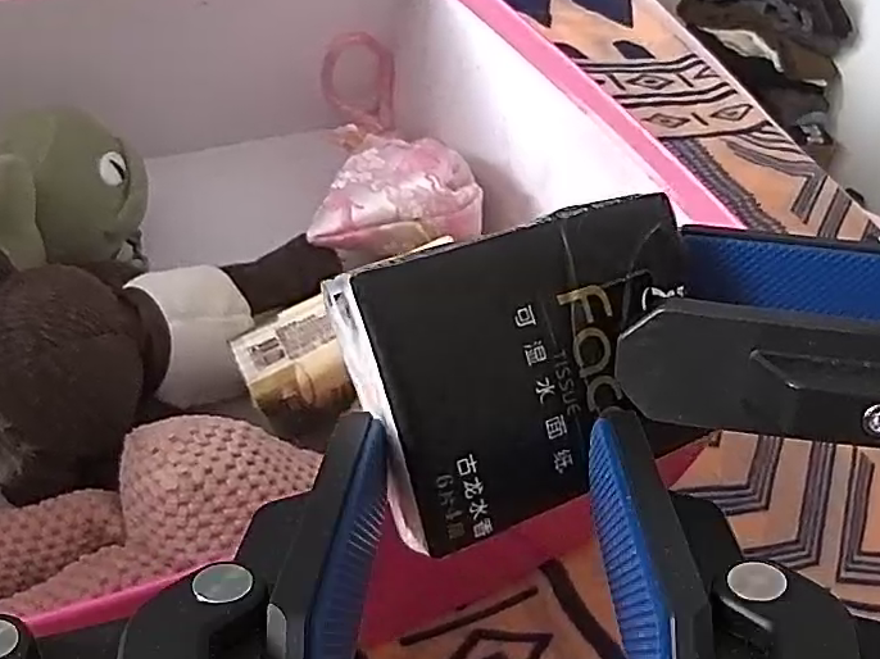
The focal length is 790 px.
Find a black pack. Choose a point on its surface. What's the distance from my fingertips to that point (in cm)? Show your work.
Where the fingertips would meet: at (491, 440), depth ~ 13.1 cm
Black pack: at (512, 355), depth ~ 12.5 cm
Ahead = object depth - fingertip depth = 12.5 - 13.1 = -0.6 cm
Right of the fingertips ~ 0.3 cm
Down from the fingertips ~ -1.6 cm
Distance = sqrt(ahead**2 + right**2 + down**2) = sqrt((-0.6)**2 + 0.3**2 + (-1.6)**2) = 1.7 cm
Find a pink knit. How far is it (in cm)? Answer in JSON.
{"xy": [40, 523], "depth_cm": 17.2}
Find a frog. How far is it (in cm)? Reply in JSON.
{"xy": [66, 176], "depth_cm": 23.9}
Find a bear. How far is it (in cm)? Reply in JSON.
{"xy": [66, 368], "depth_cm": 17.8}
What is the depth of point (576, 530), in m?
0.240
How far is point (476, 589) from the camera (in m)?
0.219
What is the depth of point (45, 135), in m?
0.242
